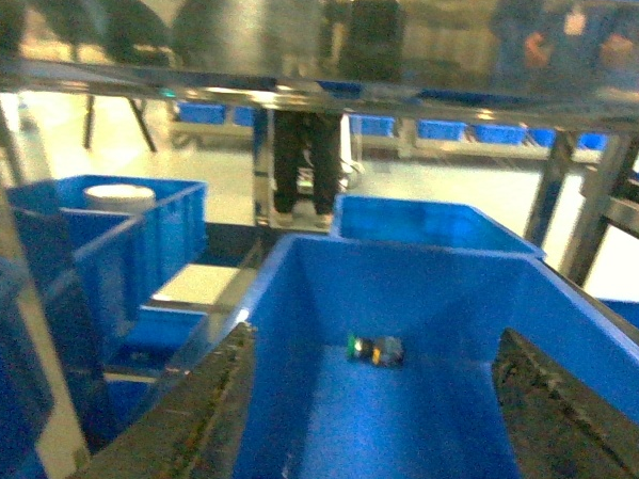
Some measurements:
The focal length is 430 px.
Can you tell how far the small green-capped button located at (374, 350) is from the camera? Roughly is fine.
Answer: approximately 24 inches
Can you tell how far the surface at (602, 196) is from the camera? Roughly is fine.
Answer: approximately 35 inches
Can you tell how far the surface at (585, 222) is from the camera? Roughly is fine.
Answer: approximately 36 inches
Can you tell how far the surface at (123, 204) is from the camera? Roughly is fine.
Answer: approximately 37 inches
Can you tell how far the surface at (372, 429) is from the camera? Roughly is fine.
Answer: approximately 19 inches
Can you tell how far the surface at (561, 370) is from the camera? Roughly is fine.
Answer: approximately 3 inches
